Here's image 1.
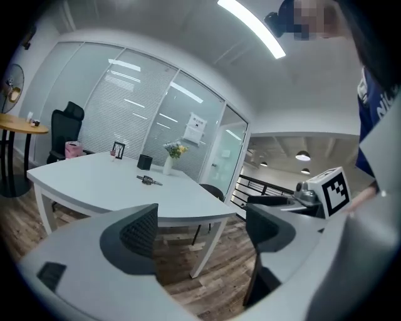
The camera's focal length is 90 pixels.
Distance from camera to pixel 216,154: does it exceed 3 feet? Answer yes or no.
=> Yes
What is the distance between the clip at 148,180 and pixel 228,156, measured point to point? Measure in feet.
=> Approx. 6 feet
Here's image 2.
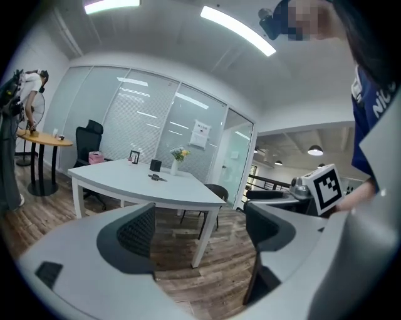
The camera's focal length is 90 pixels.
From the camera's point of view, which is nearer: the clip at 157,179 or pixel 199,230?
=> The clip at 157,179
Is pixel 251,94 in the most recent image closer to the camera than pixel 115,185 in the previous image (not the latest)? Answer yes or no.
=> No
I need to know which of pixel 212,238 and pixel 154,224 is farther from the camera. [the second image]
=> Pixel 212,238
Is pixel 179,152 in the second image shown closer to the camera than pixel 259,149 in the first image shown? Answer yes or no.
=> Yes
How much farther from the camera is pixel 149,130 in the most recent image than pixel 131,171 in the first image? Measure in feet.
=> 3 feet
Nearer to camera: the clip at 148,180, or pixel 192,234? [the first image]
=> The clip at 148,180
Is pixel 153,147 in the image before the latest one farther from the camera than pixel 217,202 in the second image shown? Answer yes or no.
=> Yes
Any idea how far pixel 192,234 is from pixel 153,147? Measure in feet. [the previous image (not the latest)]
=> Approx. 4 feet
